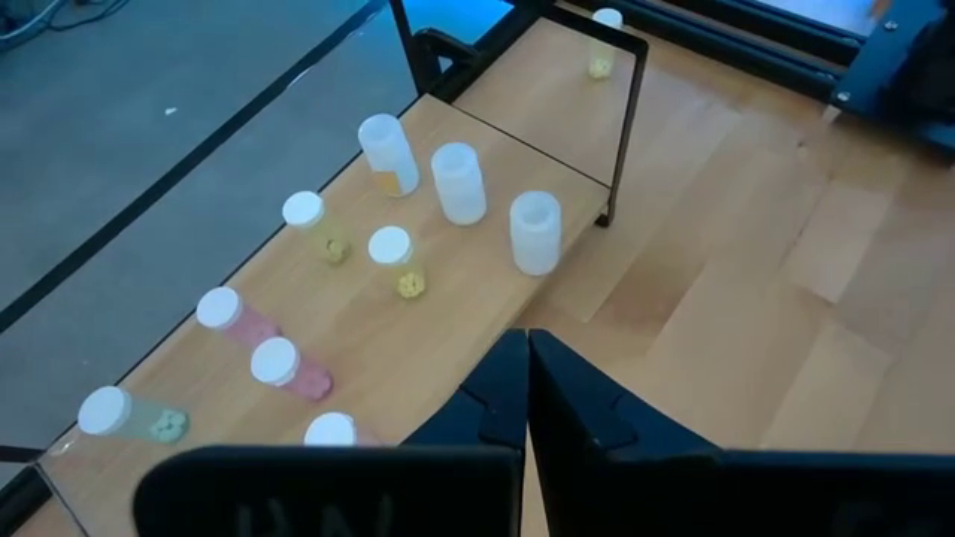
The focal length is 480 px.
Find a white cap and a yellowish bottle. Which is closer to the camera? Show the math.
White cap: pixel (108, 404), depth ≈ 27.4 cm
Yellowish bottle: pixel (306, 215), depth ≈ 31.9 cm
Depths: 27.4 < 31.9
Closer to the camera: white cap
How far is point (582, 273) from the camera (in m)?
0.39
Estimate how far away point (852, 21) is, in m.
0.46
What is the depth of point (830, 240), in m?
0.38
